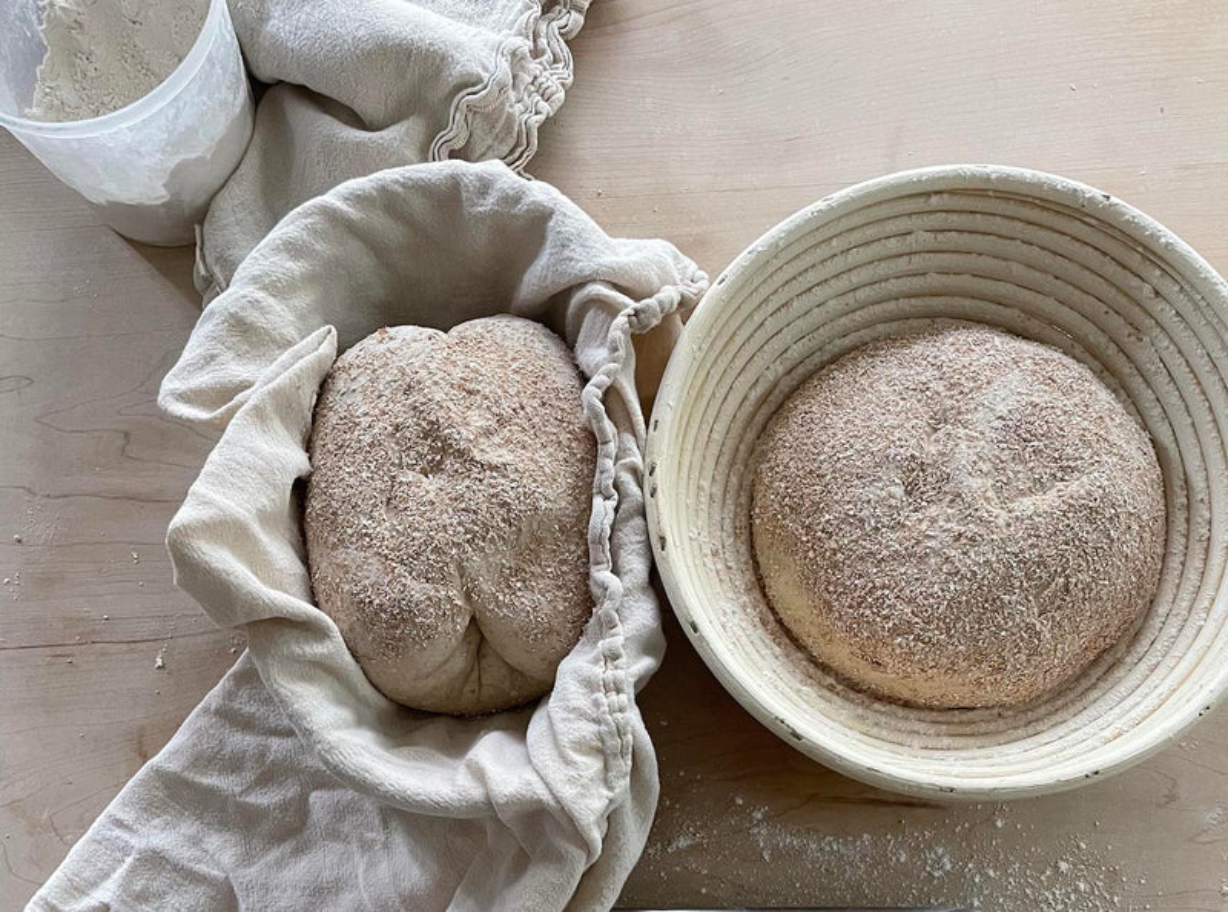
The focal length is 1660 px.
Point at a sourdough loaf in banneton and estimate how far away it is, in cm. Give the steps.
Position in the image: (957, 518)
Opposite edges: (754, 505), (1162, 533)
Size in the image = sqrt((1162 - 754)**2 + (533 - 505)**2) = 409 px
Real size ~ 16.0 cm
Distance from the camera = focal length * real size / size in the image = 1660 * 16.0 / 409 = 64.9 cm
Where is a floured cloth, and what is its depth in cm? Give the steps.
Position in the image: (310, 708)
Opposite edges: (335, 905), (470, 168)
Size in the image = sqrt((470 - 335)**2 + (905 - 168)**2) = 749 px
Real size ~ 29.1 cm
Distance from the camera = focal length * real size / size in the image = 1660 * 29.1 / 749 = 64.5 cm
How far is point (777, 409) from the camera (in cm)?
69.8
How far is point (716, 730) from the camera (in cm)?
68.1
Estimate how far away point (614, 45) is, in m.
0.76
